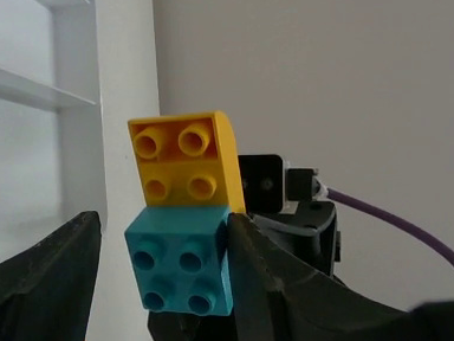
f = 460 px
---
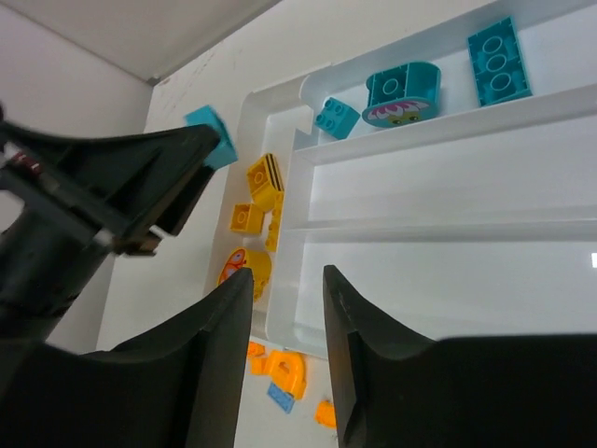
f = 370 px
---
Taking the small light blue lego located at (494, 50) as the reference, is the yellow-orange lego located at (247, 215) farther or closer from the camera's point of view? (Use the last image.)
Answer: Farther
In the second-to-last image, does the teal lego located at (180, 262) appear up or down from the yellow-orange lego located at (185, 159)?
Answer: Down
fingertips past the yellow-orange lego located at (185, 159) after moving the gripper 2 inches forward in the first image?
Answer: Yes
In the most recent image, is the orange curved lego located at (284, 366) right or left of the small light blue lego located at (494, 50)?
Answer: Left
